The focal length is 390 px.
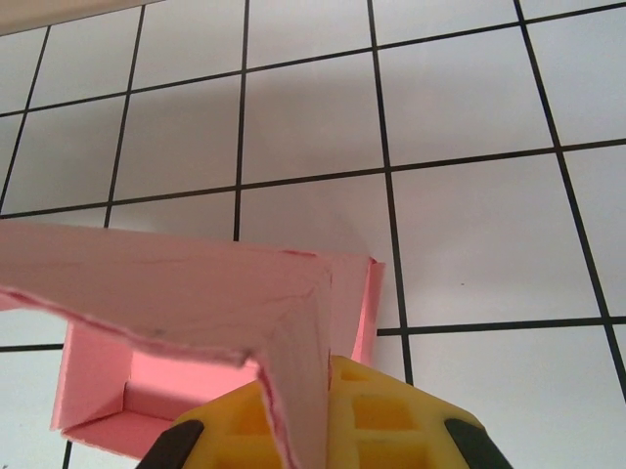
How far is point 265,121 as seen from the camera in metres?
0.276

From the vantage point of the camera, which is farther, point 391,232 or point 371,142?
point 371,142

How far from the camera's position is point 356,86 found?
0.887ft

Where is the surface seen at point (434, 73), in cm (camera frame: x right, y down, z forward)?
(8.3, -11.2, 26.1)

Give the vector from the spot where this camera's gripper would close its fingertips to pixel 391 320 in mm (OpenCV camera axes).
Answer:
(42, 11, 120)

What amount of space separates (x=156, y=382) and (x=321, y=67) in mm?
233

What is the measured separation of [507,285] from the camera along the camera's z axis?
0.680 feet

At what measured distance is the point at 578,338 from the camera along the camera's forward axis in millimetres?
192

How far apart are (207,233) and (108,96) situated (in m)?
0.165

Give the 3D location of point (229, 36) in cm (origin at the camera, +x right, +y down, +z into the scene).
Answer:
(-6.8, -16.4, 31.2)

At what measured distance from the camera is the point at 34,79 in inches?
13.63

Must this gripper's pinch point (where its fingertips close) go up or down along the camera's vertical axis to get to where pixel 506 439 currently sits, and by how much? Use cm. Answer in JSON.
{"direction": "down", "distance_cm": 6.2}

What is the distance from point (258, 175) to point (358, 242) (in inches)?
3.30

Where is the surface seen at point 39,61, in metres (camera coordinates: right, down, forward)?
(-0.252, -0.164, 0.353)

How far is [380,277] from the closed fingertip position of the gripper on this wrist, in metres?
0.135

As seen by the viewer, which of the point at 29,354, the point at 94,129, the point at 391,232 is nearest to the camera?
the point at 391,232

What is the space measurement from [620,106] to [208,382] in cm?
28.3

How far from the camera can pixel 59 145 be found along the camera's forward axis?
310 millimetres

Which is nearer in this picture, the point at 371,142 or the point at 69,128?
the point at 371,142

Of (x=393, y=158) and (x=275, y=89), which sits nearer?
(x=393, y=158)

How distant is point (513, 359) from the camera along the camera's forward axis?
0.641 ft

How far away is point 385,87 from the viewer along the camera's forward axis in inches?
10.44

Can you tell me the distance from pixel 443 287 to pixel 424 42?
0.176m

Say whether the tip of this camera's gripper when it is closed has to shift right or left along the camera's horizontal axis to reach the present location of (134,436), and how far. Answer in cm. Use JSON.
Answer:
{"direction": "left", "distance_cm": 8.8}

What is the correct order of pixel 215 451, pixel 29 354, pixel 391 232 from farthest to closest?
1. pixel 29 354
2. pixel 391 232
3. pixel 215 451

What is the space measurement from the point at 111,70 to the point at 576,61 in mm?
352

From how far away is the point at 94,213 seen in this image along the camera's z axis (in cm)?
28.0
